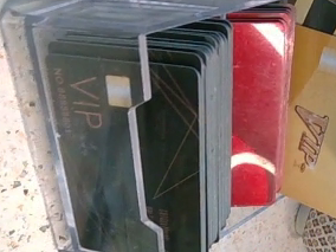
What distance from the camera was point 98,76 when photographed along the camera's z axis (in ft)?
0.492

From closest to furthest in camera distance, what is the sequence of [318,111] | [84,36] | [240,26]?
[84,36] → [240,26] → [318,111]

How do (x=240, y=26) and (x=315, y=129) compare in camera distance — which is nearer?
(x=240, y=26)

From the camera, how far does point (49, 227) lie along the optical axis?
197 millimetres

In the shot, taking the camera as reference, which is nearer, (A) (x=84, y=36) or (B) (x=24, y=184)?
(A) (x=84, y=36)

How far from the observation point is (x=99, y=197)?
0.579 feet

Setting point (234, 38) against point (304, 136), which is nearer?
point (234, 38)

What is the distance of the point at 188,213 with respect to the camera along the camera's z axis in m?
0.171

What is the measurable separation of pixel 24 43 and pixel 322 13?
0.365 feet

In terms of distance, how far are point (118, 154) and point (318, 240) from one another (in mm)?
283

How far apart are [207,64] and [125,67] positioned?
25 millimetres

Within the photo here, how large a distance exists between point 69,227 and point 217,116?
0.080m

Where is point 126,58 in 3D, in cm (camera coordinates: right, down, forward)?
(-1.2, -2.0, 14.3)

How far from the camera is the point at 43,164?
185 millimetres

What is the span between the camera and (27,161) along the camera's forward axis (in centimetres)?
18.0

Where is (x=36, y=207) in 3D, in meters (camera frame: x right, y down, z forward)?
(-0.052, 0.032, 0.189)

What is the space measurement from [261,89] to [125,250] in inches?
3.30

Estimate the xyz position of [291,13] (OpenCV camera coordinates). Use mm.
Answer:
(48, -43, 174)

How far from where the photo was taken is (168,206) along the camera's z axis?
171 mm

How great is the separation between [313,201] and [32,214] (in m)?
0.123

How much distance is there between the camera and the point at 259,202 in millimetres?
205

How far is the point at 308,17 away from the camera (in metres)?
0.180

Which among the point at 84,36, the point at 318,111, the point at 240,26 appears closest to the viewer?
the point at 84,36
